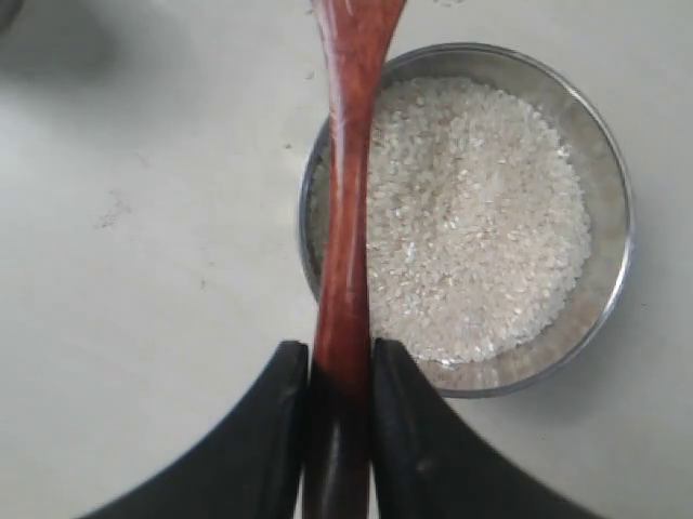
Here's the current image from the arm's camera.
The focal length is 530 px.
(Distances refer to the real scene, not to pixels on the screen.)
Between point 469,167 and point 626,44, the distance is 12.4 centimetres.
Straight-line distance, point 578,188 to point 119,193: 20.8 centimetres.
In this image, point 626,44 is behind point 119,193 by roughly 3.8 centimetres.
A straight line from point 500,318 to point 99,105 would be 20.5 centimetres long.
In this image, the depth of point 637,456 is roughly 29.9 centimetres.
